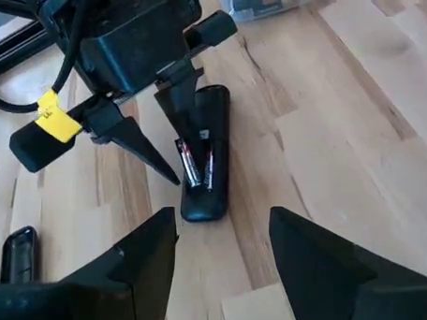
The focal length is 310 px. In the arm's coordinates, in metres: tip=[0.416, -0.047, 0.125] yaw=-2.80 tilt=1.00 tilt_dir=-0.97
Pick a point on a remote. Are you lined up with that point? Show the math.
Remote: pixel (205, 151)
Spot straight below the gripper: (280, 291)
Gap right in the image ≈ -0.044 m
Gap up in the image ≈ 0.114 m
Image right, in the arm's axes = (cos(yaw), sin(yaw)) = (cos(-2.80), sin(-2.80)) = (-0.942, -0.335)
Image up, in the arm's axes = (-sin(yaw), cos(yaw)) = (0.335, -0.942)
Move = gap right × image right + gap up × image up = -0.044 × (-0.942, -0.335) + 0.114 × (0.335, -0.942) = (0.080, -0.093) m
Target = tip + move = (0.416, -0.047) + (0.080, -0.093) = (0.496, -0.140) m
Distance to move = √(0.080² + (-0.093)²) = 0.123 m
Lined up (within 0.02 m)? 0.123 ≥ 0.02, so no
